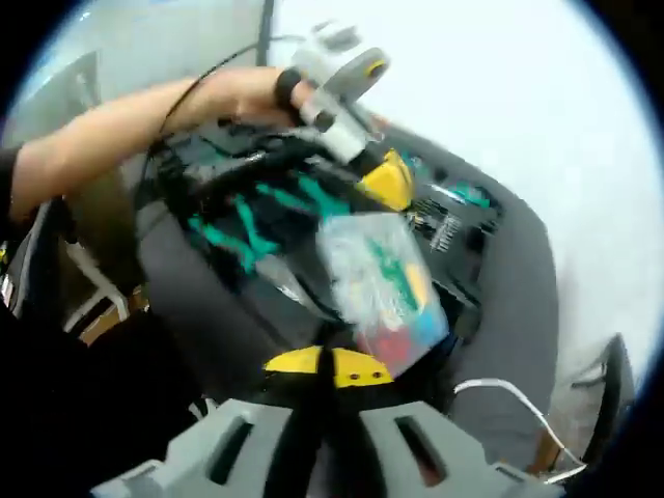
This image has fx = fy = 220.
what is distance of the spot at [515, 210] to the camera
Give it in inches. Estimated at 13.3 inches.
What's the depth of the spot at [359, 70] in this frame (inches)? 5.5 inches from the camera.
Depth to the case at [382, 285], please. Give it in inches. The depth is 5.6 inches.
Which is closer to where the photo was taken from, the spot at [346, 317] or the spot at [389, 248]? It's the spot at [346, 317].
